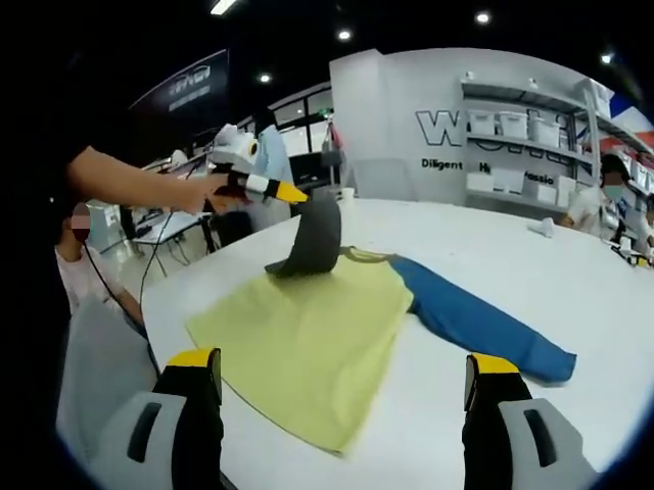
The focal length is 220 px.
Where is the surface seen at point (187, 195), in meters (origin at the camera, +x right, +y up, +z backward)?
(-0.268, 0.107, -0.303)

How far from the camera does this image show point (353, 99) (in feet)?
7.49

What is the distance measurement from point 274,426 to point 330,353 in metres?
0.12

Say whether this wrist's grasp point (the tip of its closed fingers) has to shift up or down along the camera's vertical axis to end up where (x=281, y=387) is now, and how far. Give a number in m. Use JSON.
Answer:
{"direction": "down", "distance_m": 0.103}

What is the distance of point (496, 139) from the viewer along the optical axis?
1.32 meters

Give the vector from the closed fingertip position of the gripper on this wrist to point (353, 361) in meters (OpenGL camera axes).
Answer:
(0.006, -0.077, -0.119)

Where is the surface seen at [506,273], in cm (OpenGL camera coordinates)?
(37.8, -3.9, -38.1)

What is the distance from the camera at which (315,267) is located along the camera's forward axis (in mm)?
453

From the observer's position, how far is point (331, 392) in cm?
20.8

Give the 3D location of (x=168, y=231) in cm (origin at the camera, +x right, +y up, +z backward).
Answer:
(-61.0, 8.8, -59.1)

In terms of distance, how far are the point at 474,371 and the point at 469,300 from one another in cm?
30.2

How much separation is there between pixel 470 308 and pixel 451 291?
2.24 inches

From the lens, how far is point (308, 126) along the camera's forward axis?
355.6 cm

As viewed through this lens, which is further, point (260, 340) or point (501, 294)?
point (501, 294)

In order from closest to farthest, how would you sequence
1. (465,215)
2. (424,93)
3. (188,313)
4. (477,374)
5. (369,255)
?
(477,374) < (188,313) < (369,255) < (465,215) < (424,93)

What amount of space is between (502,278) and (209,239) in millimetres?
1092

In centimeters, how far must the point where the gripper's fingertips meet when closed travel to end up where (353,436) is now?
13.0

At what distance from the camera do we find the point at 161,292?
1.468ft

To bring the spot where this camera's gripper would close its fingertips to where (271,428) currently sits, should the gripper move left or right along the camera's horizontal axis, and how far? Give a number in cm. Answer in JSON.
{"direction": "left", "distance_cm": 8.4}

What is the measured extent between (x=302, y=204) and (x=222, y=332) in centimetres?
25.5

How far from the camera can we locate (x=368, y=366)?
0.24m

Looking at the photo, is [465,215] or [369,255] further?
[465,215]

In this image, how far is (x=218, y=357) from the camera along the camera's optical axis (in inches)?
3.61

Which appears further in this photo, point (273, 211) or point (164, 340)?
point (273, 211)

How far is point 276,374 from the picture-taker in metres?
0.24

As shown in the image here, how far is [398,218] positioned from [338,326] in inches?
23.21

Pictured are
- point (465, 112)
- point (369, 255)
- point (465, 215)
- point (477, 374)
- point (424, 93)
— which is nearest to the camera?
point (477, 374)
